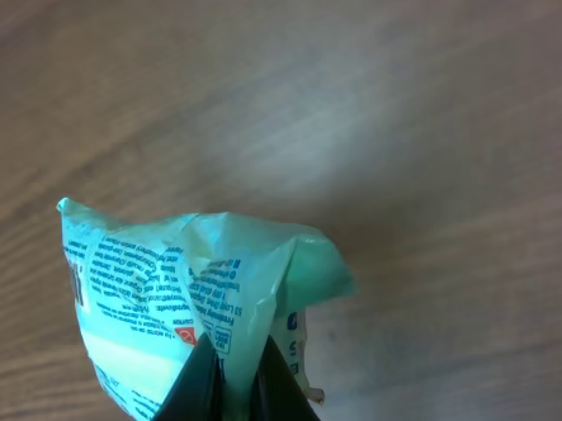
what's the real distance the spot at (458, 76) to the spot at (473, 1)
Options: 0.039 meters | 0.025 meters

0.039 meters

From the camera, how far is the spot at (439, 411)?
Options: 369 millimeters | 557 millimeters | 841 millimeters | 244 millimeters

244 millimeters

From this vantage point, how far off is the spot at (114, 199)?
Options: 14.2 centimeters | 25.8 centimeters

25.8 centimeters

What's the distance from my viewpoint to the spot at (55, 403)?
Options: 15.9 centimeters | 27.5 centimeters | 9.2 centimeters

27.5 centimeters

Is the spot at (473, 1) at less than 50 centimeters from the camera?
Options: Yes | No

Yes

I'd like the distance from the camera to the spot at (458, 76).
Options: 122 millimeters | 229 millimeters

229 millimeters

